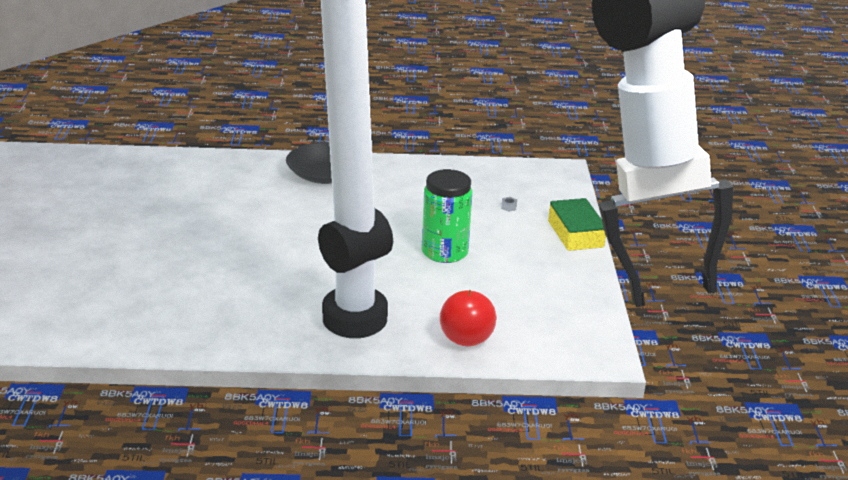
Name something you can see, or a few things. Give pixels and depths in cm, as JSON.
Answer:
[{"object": "sponge", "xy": [577, 224], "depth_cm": 186.2}]

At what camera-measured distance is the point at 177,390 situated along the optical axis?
9.190ft

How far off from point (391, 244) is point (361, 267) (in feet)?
0.170

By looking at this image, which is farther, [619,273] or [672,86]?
[619,273]

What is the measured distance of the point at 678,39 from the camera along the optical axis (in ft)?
3.541

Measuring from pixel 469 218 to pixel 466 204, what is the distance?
3.2 centimetres

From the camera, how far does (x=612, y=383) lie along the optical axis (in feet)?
5.193

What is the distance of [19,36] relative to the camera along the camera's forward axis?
14.446 feet

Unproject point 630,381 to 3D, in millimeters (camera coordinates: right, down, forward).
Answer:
(278, 190, 1582)

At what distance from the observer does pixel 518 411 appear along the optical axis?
9.120 ft

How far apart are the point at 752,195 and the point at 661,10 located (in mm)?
2845

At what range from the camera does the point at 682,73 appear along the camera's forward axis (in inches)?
43.07

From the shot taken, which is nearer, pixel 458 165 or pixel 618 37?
pixel 618 37

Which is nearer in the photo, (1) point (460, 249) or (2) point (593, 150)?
(1) point (460, 249)

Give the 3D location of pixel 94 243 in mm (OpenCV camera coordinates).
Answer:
(-514, 5, 1834)

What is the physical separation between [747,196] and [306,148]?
207.6 cm

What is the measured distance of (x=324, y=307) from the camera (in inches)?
64.86

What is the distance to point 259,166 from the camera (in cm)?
207.8
